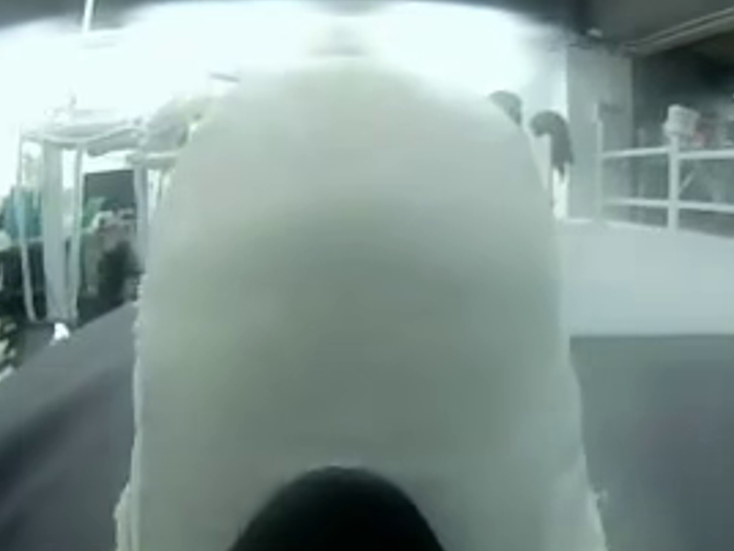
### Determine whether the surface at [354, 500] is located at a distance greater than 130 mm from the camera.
No

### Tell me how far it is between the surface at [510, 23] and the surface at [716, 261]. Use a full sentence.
The real-world distance between the surface at [510, 23] and the surface at [716, 261] is approximately 5078 mm.

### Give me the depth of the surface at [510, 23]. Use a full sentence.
The distance between the lens and the surface at [510, 23] is 4905 mm.

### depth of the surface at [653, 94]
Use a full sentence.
The surface at [653, 94] has a depth from the camera of 4896 mm.

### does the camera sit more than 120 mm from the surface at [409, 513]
No

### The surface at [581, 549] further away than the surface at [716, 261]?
No

